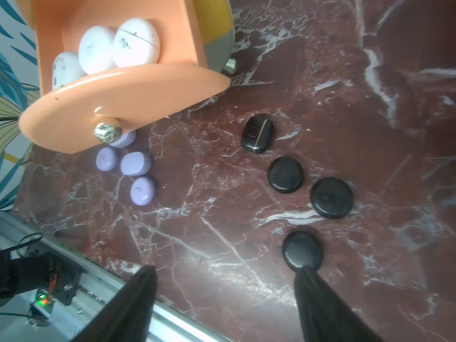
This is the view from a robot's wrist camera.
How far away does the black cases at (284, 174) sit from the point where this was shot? 27.4 cm or so.
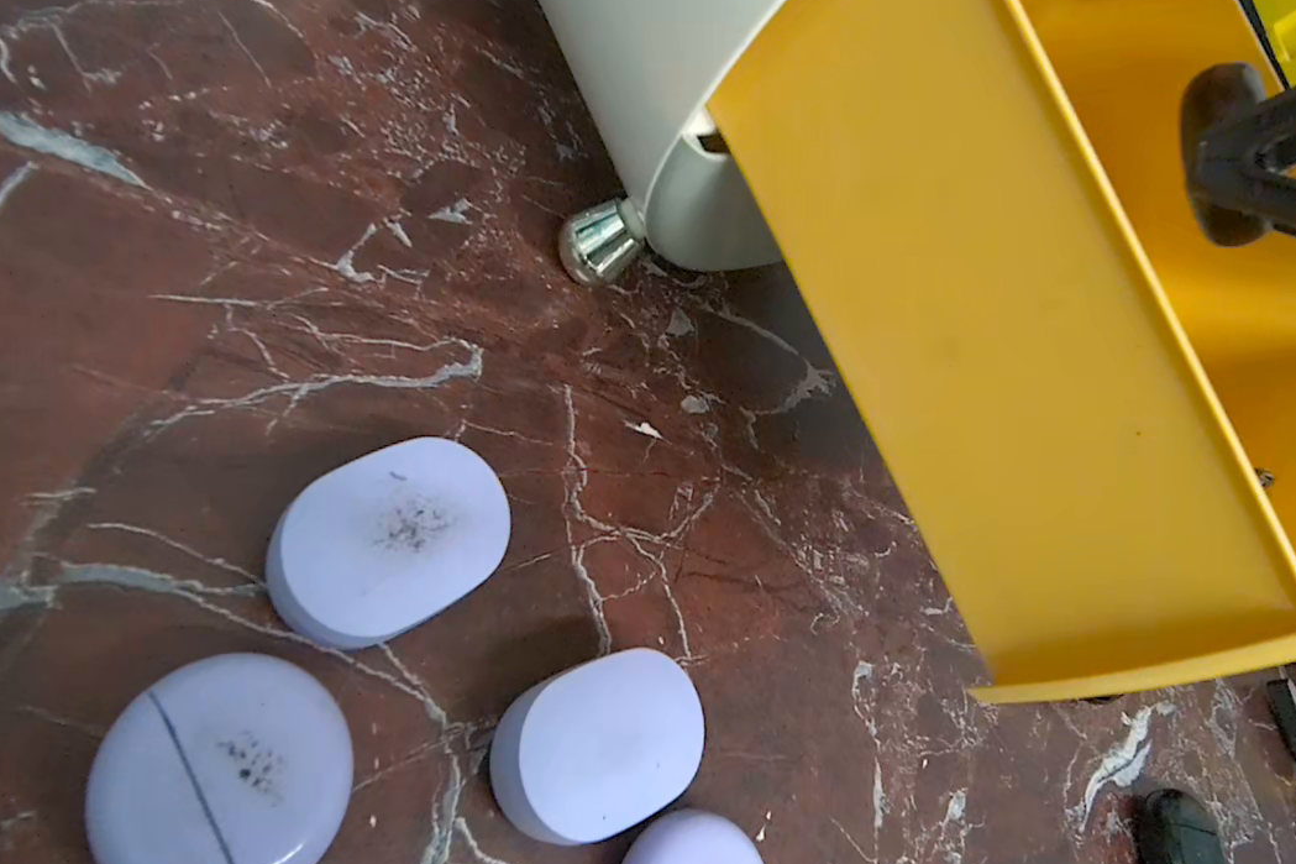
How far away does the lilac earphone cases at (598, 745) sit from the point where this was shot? 21.5 cm or so.
